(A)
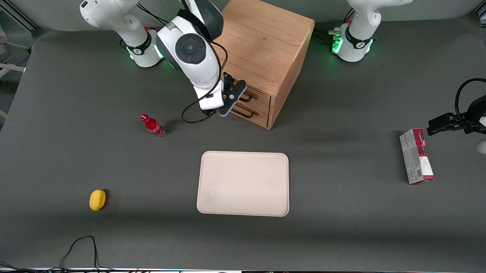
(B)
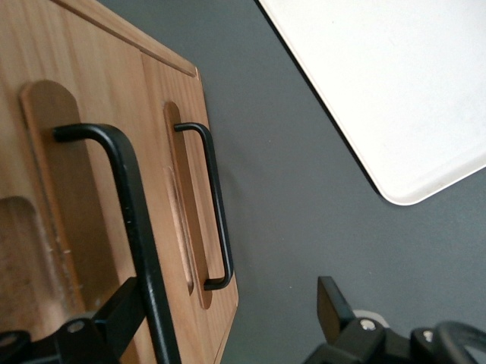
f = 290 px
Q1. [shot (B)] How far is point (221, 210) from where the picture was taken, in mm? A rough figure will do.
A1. Roughly 287 mm

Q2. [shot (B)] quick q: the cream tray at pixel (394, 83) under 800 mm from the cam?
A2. Yes

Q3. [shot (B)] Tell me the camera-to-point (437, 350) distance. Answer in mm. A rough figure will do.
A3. Roughly 83 mm

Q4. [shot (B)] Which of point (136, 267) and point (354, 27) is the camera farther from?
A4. Point (354, 27)

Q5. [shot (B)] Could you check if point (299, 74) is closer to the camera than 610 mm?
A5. Yes

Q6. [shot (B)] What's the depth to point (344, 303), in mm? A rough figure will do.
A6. Roughly 112 mm

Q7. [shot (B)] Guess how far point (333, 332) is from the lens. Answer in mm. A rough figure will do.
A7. Roughly 108 mm

